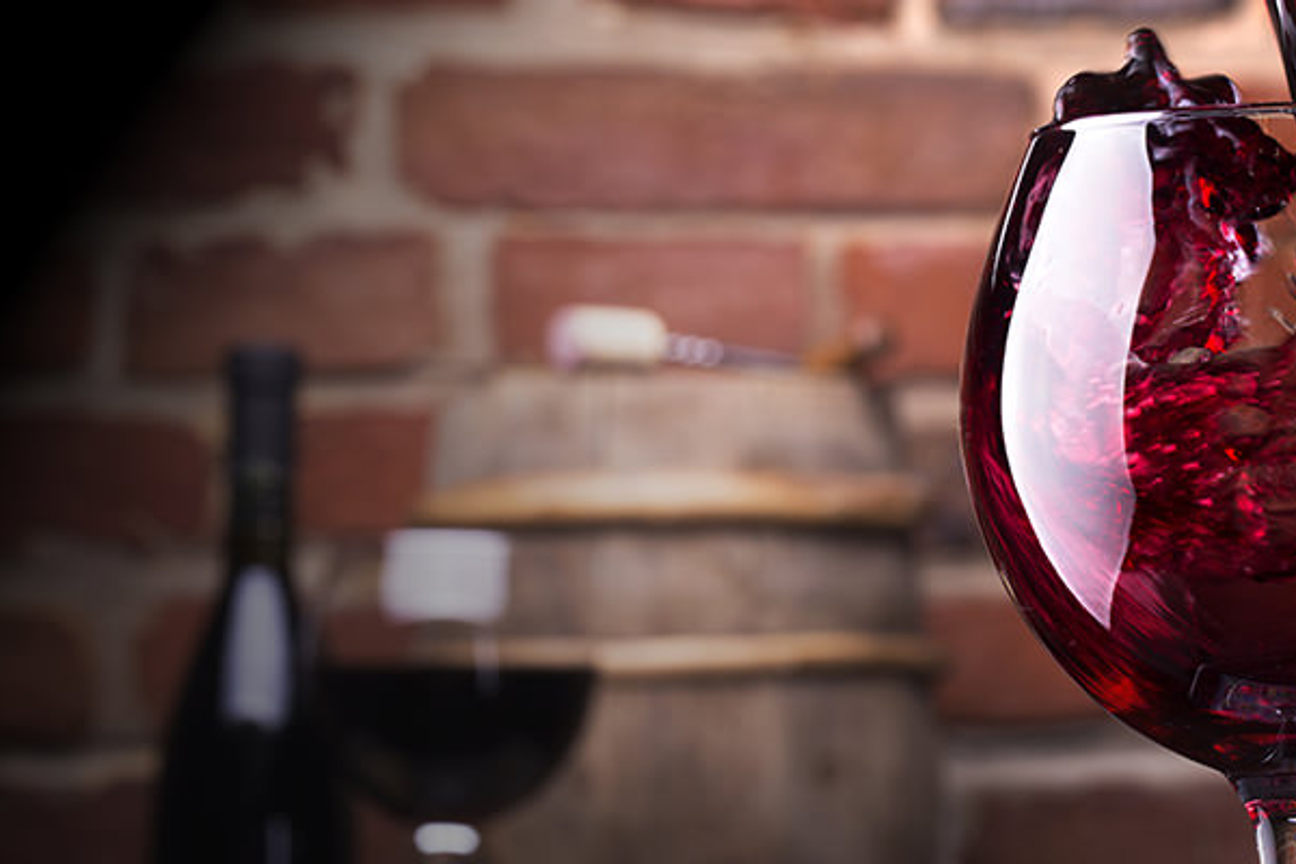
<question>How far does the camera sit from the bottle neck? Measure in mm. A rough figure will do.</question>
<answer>1011mm</answer>
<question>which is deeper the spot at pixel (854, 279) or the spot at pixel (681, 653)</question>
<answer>the spot at pixel (854, 279)</answer>
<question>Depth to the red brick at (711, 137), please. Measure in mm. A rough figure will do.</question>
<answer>1194mm</answer>
